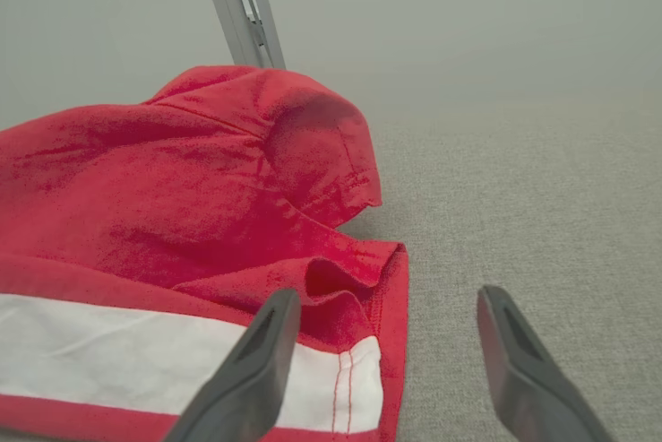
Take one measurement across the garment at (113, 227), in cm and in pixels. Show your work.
Physical size ≈ 13.2 cm
Edges: (92, 441), (126, 105)
Apparent size = √((126 − 92)² + (441 − 105)²) = 338 px
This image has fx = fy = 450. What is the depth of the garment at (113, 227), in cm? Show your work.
Distance = focal length × physical size / apparent size = 450 × 13.2 / 338 = 17.6 cm
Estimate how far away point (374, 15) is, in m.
0.603
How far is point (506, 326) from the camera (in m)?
0.089
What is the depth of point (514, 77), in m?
0.633
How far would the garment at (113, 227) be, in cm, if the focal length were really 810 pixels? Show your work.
Distance = focal length × physical size / apparent size = 810 × 13.2 / 338 = 31.6 cm
